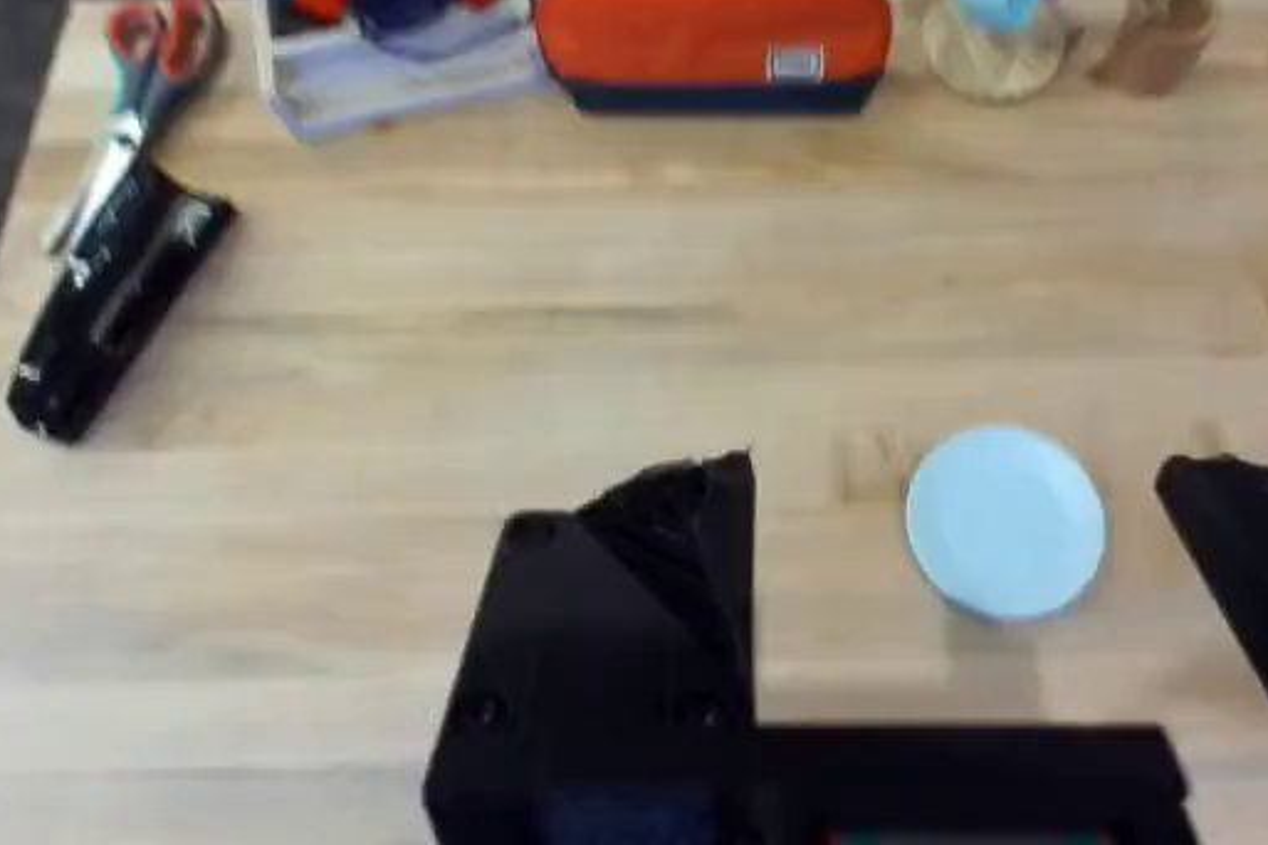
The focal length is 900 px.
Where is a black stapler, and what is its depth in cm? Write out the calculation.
Location: (144, 250)
Edge pixels: (22, 422), (183, 189)
Size in the image = √((183 − 22)² + (422 − 189)²) = 283 px
Physical size ≈ 17.4 cm
Depth = focal length × physical size / size in the image = 900 × 17.4 / 283 = 55.3 cm
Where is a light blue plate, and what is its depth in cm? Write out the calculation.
Location: (1004, 522)
Edge pixels: (905, 522), (1103, 522)
Size in the image = 1103 − 905 = 198 px
Physical size ≈ 11.5 cm
Depth = focal length × physical size / size in the image = 900 × 11.5 / 198 = 52.3 cm
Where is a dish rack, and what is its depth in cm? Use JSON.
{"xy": [342, 87], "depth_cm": 62.4}
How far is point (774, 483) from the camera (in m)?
0.540
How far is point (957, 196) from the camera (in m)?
0.608
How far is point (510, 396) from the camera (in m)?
0.561
